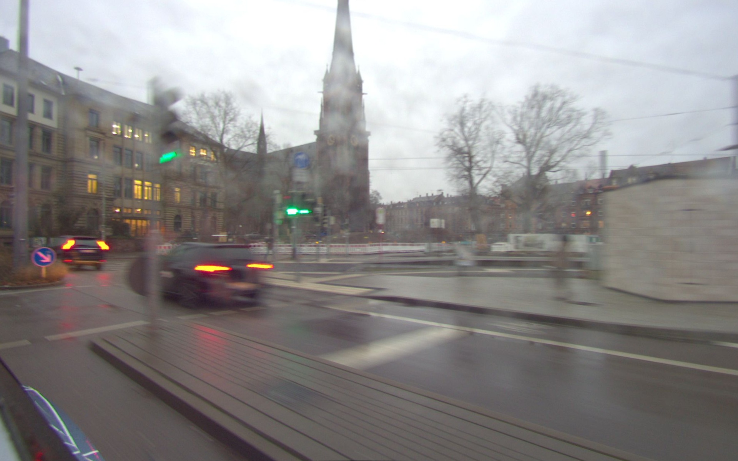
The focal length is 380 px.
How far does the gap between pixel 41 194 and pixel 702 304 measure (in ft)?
198

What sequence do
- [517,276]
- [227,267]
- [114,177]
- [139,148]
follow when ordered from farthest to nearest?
[139,148] → [114,177] → [517,276] → [227,267]

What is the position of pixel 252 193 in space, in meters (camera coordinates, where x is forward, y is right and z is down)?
(58.16, -16.82, -5.28)

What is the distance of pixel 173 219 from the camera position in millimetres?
64597

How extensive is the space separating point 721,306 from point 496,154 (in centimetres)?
4222

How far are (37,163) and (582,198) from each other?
6522 cm

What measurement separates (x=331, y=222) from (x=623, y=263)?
2039cm

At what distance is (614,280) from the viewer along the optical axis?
431 inches

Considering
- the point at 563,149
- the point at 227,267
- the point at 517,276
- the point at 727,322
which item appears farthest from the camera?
the point at 563,149

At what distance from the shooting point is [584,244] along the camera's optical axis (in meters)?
33.9

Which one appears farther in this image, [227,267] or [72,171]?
[72,171]

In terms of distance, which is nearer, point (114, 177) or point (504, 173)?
point (504, 173)

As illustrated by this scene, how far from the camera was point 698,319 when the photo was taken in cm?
855

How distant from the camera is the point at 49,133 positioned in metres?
48.1

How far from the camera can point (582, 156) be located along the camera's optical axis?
156 ft

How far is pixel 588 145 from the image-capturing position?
1843 inches

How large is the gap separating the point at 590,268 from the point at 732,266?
14002 millimetres

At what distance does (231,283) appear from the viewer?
7.49m

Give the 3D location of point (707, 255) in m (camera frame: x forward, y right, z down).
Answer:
(8.60, 7.72, 0.57)

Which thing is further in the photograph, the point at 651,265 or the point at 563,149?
the point at 563,149

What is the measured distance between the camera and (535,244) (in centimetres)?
3406

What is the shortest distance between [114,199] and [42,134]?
11.5 m

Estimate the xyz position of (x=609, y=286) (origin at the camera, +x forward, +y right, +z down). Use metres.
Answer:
(11.29, 7.24, 1.64)
